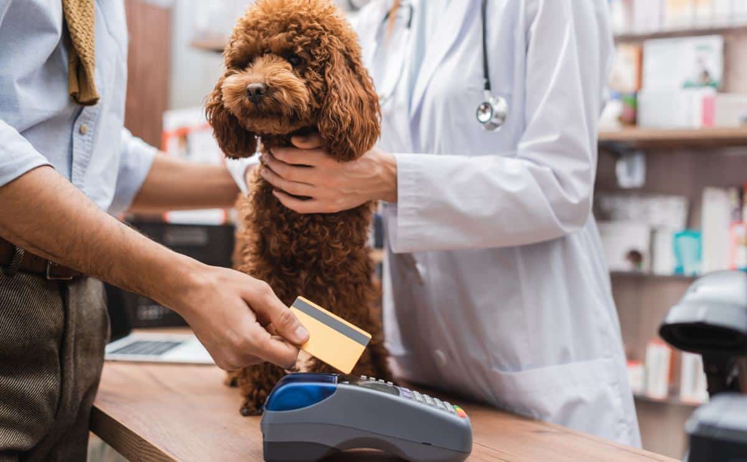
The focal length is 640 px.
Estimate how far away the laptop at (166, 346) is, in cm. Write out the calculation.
Endpoints: (105, 351), (210, 356)
Actual size ≈ 23.3 cm
Size in pixels = √((210 - 105)² + (356 - 351)²) = 105 px
Distance from the camera = focal length × actual size / size in pixels = 640 × 23.3 / 105 = 142.0 cm
